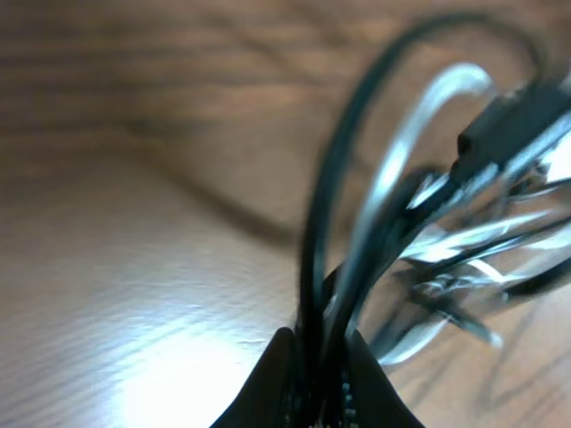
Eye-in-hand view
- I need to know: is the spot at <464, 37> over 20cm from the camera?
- Yep
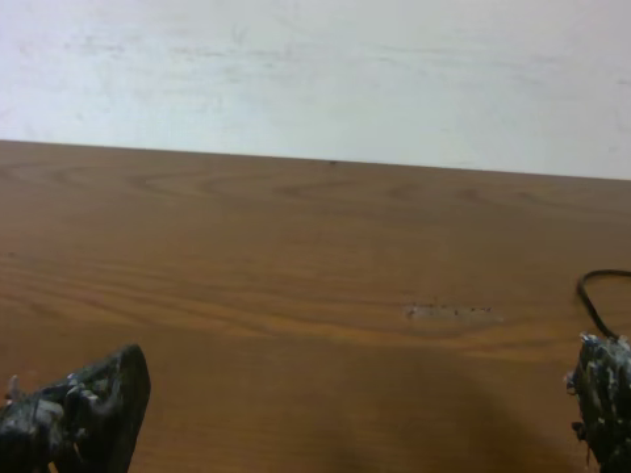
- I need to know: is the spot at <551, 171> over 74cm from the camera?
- Nope
